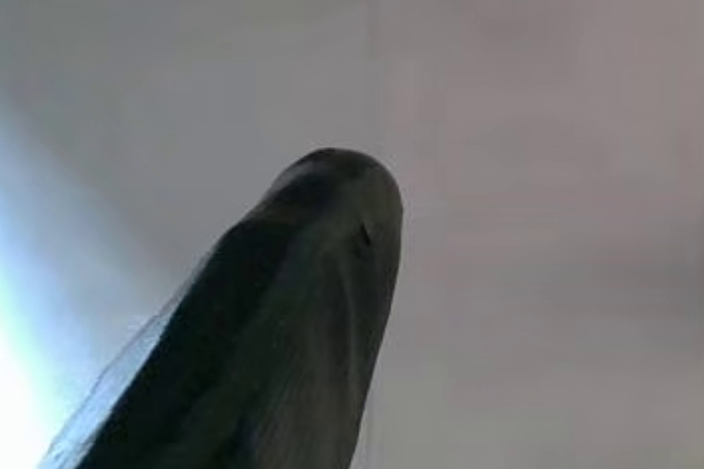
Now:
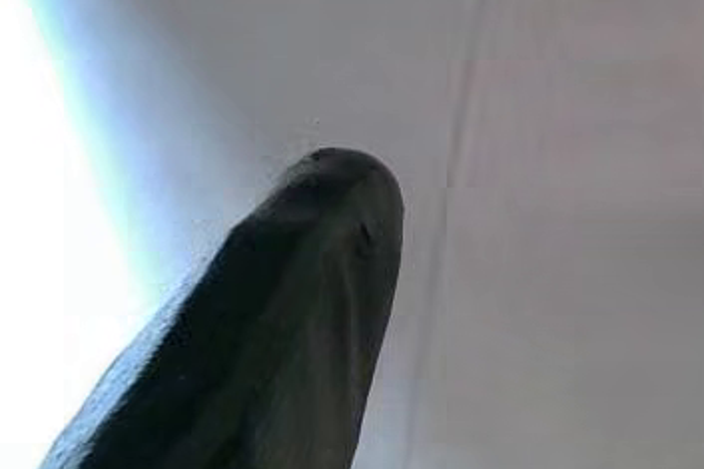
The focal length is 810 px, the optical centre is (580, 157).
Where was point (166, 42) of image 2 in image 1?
[56, 157]
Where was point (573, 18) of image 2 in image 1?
[465, 88]
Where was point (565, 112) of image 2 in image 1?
[469, 182]
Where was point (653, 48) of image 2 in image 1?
[548, 108]
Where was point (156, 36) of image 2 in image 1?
[45, 152]
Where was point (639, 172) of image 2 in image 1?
[551, 232]
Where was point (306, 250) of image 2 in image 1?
on the gripper
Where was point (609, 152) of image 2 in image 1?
[518, 216]
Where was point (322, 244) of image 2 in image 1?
on the gripper
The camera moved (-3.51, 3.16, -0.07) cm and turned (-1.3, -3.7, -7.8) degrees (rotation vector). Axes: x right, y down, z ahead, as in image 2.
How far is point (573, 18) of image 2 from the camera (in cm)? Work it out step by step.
Match in image 1: (465, 88)
Lens distortion: small
Without the rotation = (465, 88) rotated by (1.3, 3.7, 7.8) degrees = (529, 59)
Shift in x = 529 - 573 = -44 px
Pixels from centre = 529 - 580 = -51 px
Depth = (focal length · move right - pixels from centre · move ahead) / shift = (810 · (-3.51) - (-51) · (-0.07)) / (-44) = (-2843.1 - 3.57) / (-44) = -2846.67 / (-44) = 64.7 cm
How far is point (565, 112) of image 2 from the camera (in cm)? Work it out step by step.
Match in image 1: (469, 182)
Lens distortion: small
Without the rotation = (469, 182) rotated by (1.3, 3.7, 7.8) degrees = (521, 152)
Shift in x = 521 - 565 = -44 px
Pixels from centre = 521 - 580 = -59 px
Depth = (focal length · move right - pixels from centre · move ahead) / shift = (810 · (-3.51) - (-59) · (-0.07)) / (-44) = (-2843.1 - 4.13) / (-44) = -2847.23 / (-44) = 64.7 cm
